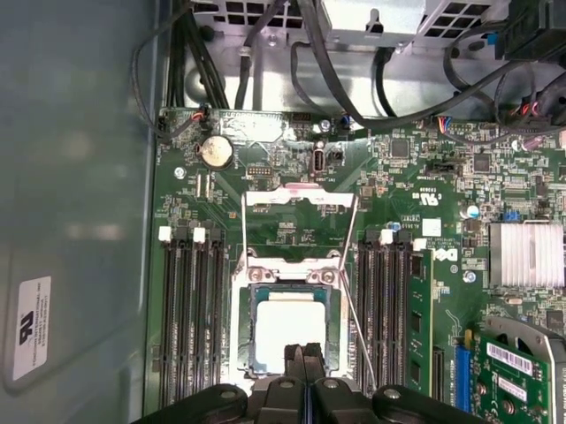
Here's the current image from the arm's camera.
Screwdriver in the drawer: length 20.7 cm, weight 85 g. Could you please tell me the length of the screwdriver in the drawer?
The screwdriver in the drawer is 20.7 cm long.
How far from the camera would you say the cpu at <291, 321> is?
Around 220 mm
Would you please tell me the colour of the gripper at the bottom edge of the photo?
The gripper is black.
Please report the distance between the lens and the spot at pixel <549, 157>.
Around 244 mm
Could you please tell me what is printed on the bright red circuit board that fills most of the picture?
The large circuit board is green, not red.
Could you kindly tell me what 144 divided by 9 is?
It is 16.
So how far is the spot at pixel <549, 157> from the cpu at <291, 321>?
Around 213 mm
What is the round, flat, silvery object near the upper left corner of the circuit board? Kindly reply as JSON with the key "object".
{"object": "coin cell battery"}
